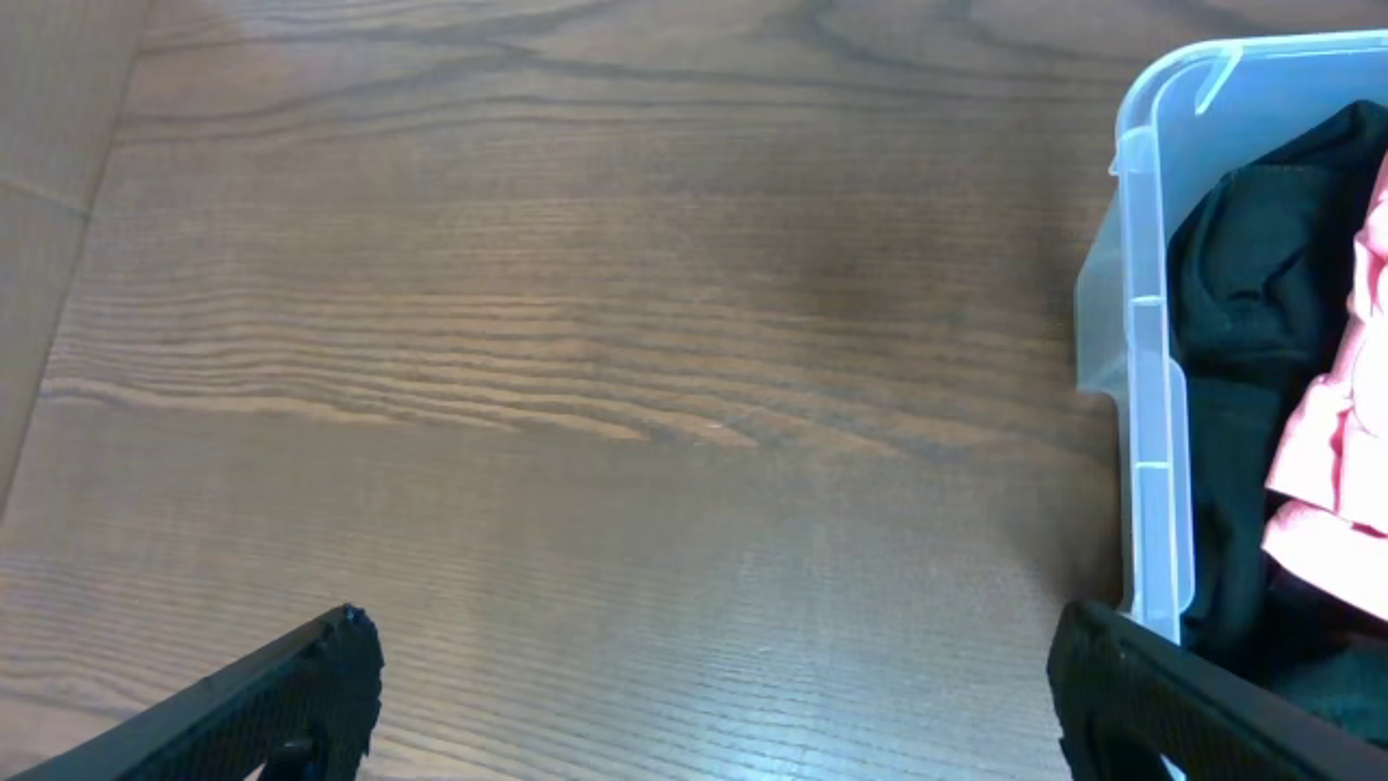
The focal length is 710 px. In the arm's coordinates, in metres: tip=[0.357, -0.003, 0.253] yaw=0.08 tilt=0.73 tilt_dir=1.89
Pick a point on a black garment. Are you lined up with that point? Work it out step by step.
Black garment: at (1261, 259)
Going straight down, the gripper lands at: (809, 590)
Offset right in the image ≈ 0.171 m
Offset up in the image ≈ 0.118 m
Image right, in the arm's axes = (cos(yaw), sin(yaw)) = (cos(0.08), sin(0.08)) = (0.997, 0.080)
Image up, in the arm's axes = (-sin(yaw), cos(yaw)) = (-0.080, 0.997)
Move = offset right * image right + offset up * image up = 0.171 * (0.997, 0.080) + 0.118 * (-0.080, 0.997) = (0.161, 0.131) m
Goal = tip + move = (0.357, -0.003) + (0.161, 0.131) = (0.518, 0.128) m
Distance to move = sqrt(0.161^2 + 0.131^2) = 0.208 m
Lined up (within 0.02 m)? 0.208 >= 0.02, so no
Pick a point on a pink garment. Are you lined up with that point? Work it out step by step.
Pink garment: at (1324, 539)
Going straight down, the gripper lands at: (809, 590)
Offset right in the image ≈ 0.173 m
Offset up in the image ≈ 0.019 m
Image right, in the arm's axes = (cos(yaw), sin(yaw)) = (cos(0.08), sin(0.08)) = (0.997, 0.080)
Image up, in the arm's axes = (-sin(yaw), cos(yaw)) = (-0.080, 0.997)
Move = offset right * image right + offset up * image up = 0.173 * (0.997, 0.080) + 0.019 * (-0.080, 0.997) = (0.171, 0.033) m
Goal = tip + move = (0.357, -0.003) + (0.171, 0.033) = (0.528, 0.030) m
Distance to move = sqrt(0.171^2 + 0.033^2) = 0.174 m
Lined up (within 0.02 m)? 0.174 >= 0.02, so no
